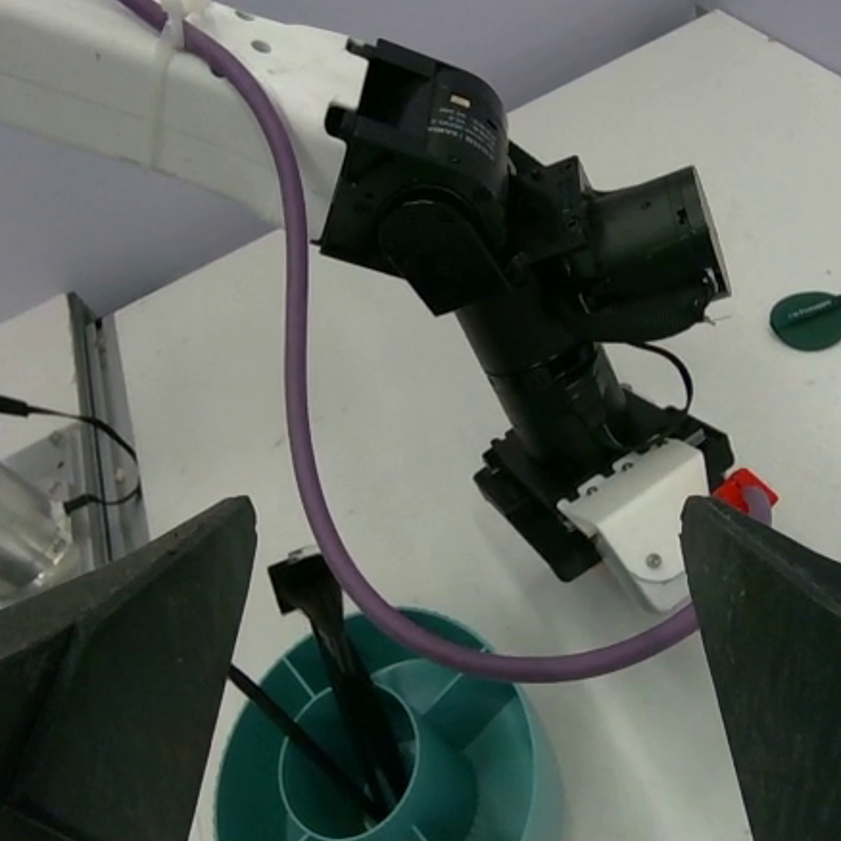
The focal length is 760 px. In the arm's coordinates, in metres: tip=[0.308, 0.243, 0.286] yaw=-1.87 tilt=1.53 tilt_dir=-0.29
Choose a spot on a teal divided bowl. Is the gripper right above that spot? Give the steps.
Teal divided bowl: pixel (484, 793)
Spot straight below the gripper: (613, 813)
Offset right in the picture ~ -0.061 m
Offset up in the picture ~ 0.008 m
Picture right, in the arm's axes = (cos(yaw), sin(yaw)) = (cos(-1.87), sin(-1.87)) = (-0.295, -0.956)
Picture up, in the arm's axes = (-sin(yaw), cos(yaw)) = (0.956, -0.295)
Move = offset right * picture right + offset up * picture up = -0.061 * (-0.295, -0.956) + 0.008 * (0.956, -0.295) = (0.026, 0.056) m
Target = tip + move = (0.308, 0.243) + (0.026, 0.056) = (0.334, 0.299) m
Distance to move = sqrt(0.026**2 + 0.056**2) = 0.062 m
Lined up (within 0.02 m)? 0.062 >= 0.02, so no
